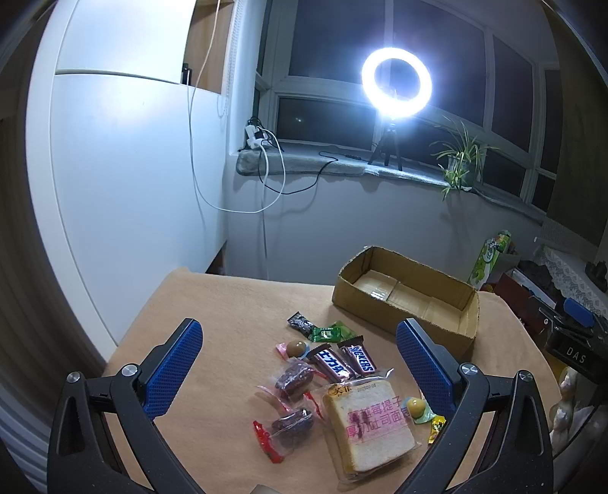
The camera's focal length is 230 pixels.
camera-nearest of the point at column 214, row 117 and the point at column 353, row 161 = point at column 214, row 117
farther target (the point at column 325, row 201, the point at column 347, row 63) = point at column 347, row 63
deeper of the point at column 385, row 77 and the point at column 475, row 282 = point at column 475, row 282
